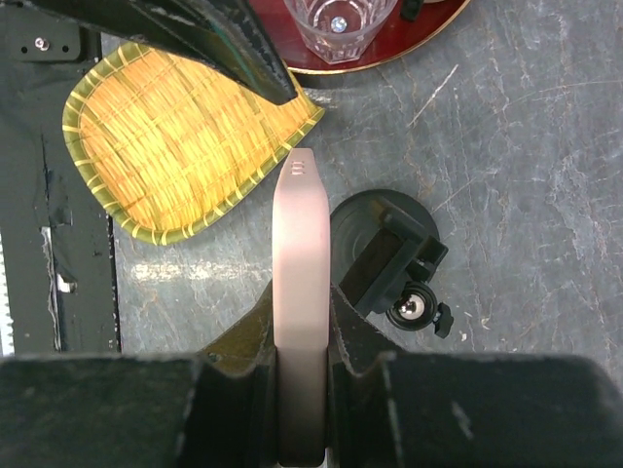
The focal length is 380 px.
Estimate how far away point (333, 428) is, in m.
0.07
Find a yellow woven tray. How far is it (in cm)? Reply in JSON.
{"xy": [169, 141], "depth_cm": 35.8}
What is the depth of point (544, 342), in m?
0.37
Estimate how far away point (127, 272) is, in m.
0.39
